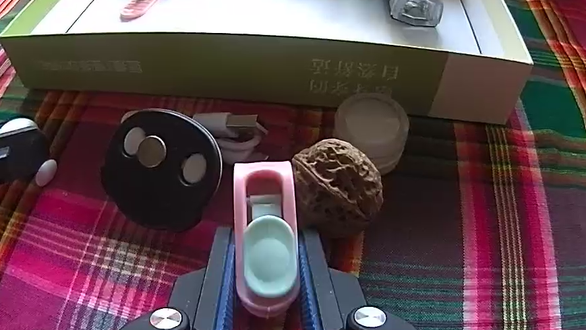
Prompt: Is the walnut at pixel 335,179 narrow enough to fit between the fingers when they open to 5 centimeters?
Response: yes

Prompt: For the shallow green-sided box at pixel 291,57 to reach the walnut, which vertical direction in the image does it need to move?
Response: down

